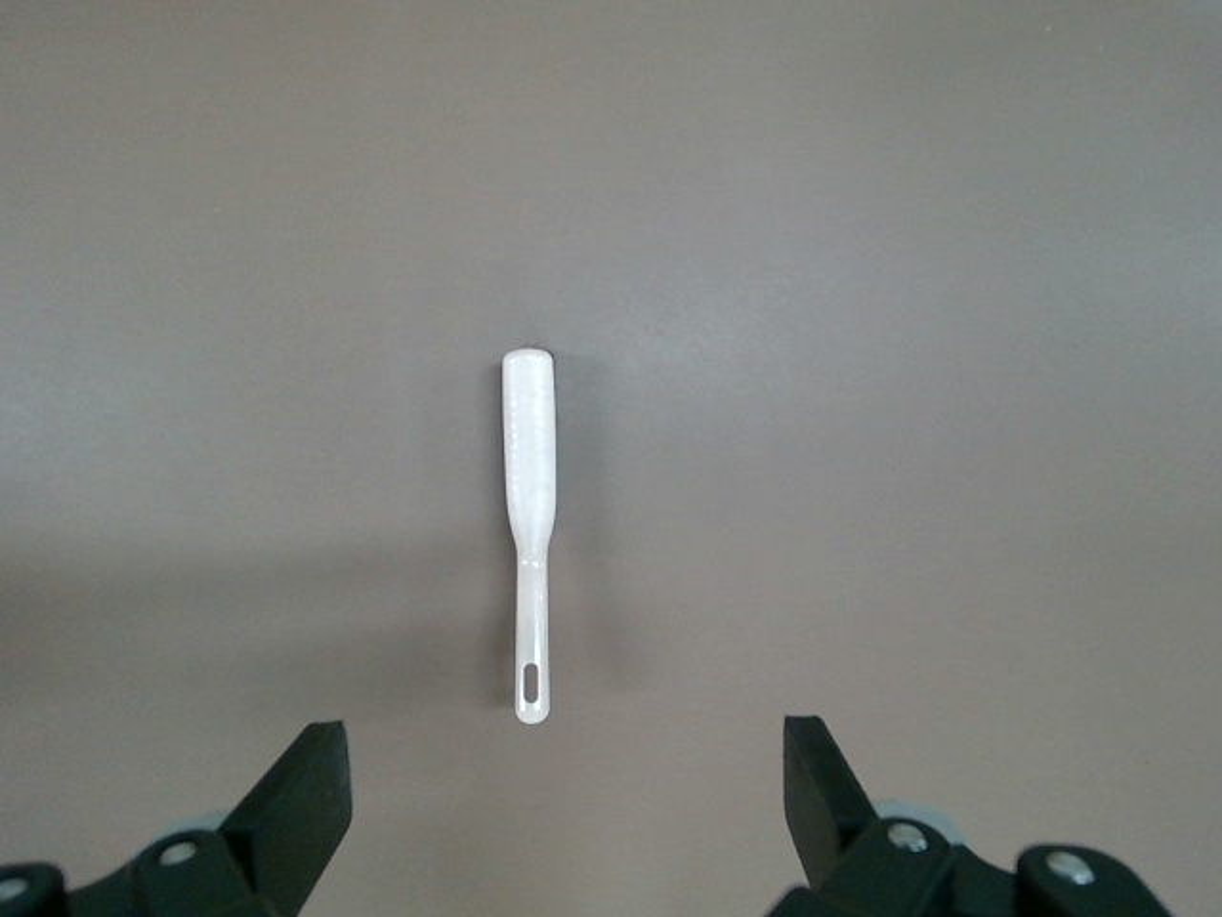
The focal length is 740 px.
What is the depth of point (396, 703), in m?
0.611
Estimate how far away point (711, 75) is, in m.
0.599
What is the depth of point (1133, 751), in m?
0.652
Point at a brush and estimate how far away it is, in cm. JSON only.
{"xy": [529, 501], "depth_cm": 56.4}
